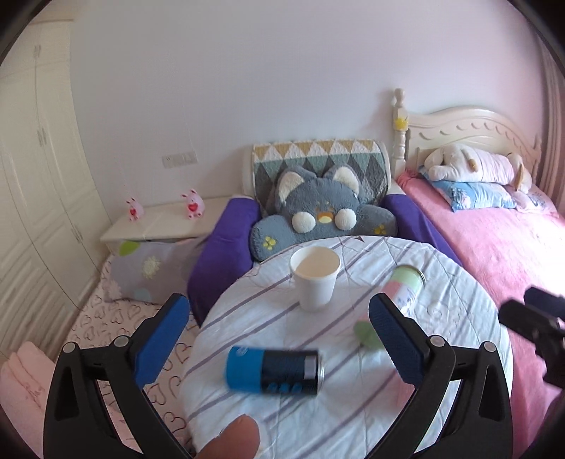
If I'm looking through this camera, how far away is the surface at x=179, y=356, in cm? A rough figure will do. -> Approximately 66 centimetres.
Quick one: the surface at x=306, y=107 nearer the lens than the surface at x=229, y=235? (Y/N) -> N.
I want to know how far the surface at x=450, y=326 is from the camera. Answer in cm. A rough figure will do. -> Approximately 25 centimetres.
